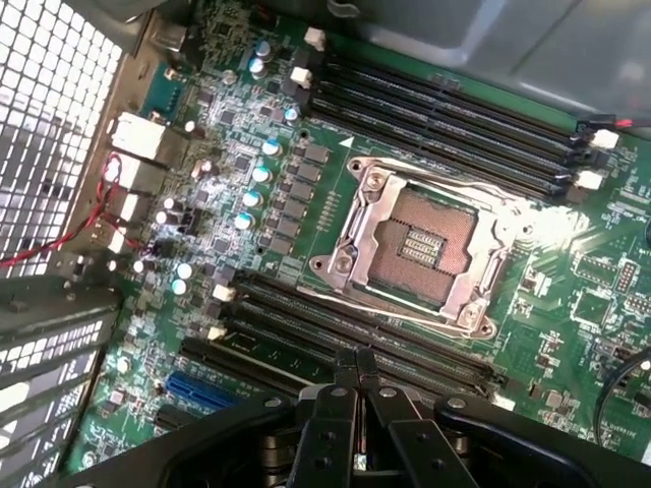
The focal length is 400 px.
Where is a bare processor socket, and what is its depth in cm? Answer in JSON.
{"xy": [417, 244], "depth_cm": 20.7}
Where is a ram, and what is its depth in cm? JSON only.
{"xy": [270, 349], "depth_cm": 20.2}
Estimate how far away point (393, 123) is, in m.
0.206
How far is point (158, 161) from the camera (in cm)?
19.7
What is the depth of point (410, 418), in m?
0.097
